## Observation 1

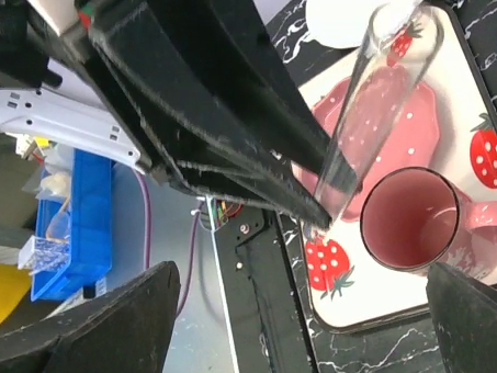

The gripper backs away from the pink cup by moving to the left.
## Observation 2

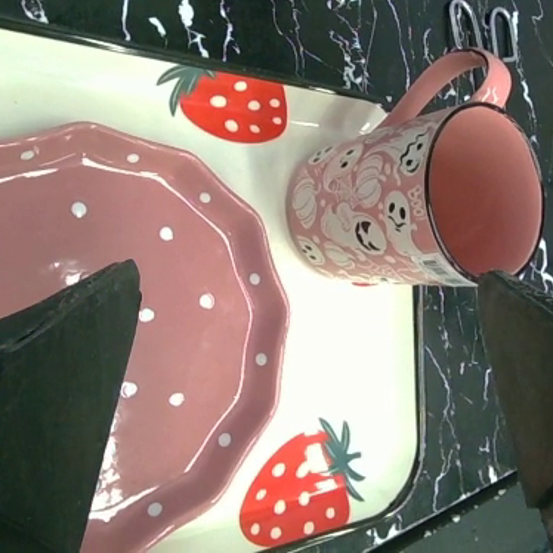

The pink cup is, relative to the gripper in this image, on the right.
